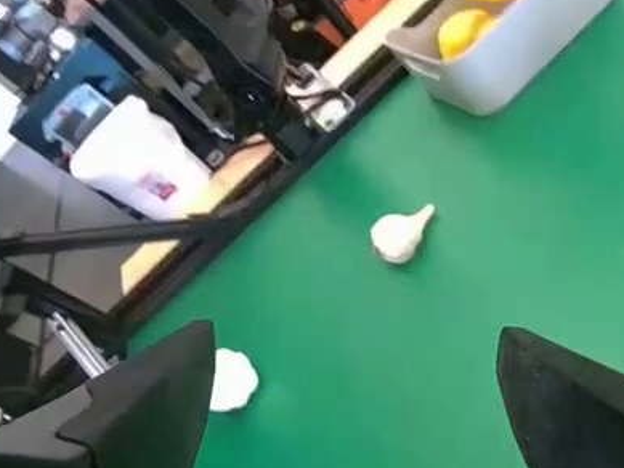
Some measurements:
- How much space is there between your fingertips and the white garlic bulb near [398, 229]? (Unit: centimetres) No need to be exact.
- about 36 centimetres
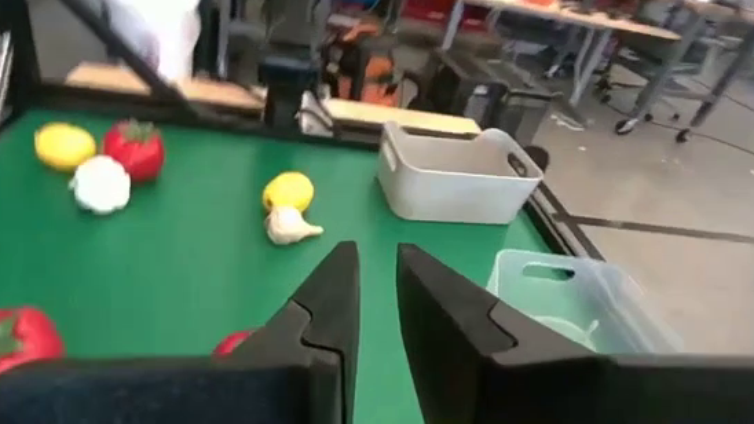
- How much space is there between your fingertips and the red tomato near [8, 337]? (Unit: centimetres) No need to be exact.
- about 29 centimetres
